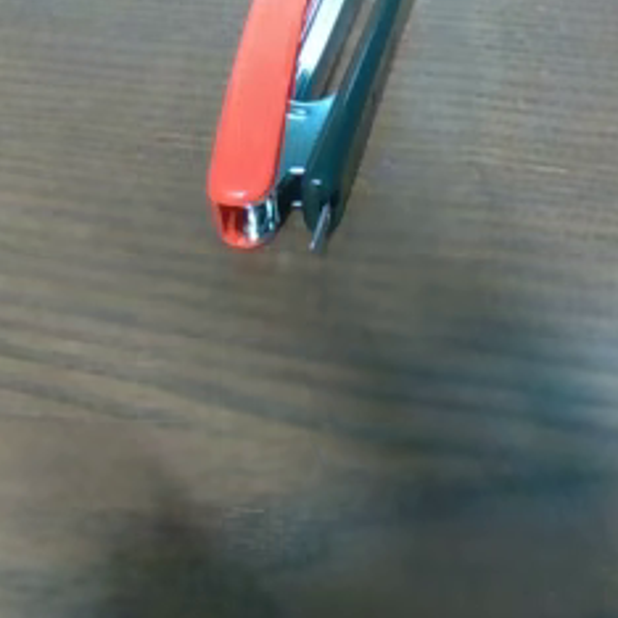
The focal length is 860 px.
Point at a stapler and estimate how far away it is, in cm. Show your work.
Position in the image: (291, 130)
Opposite edges: (235, 62), (374, 106)
Span in pixels = √((374 − 235)² + (106 − 62)²) = 146 px
Real span ≈ 3.6 cm
Depth = focal length × real span ÷ span in pixels = 860 × 3.6 ÷ 146 = 21.2 cm
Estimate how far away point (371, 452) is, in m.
0.184
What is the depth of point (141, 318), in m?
0.202
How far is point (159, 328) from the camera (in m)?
0.201
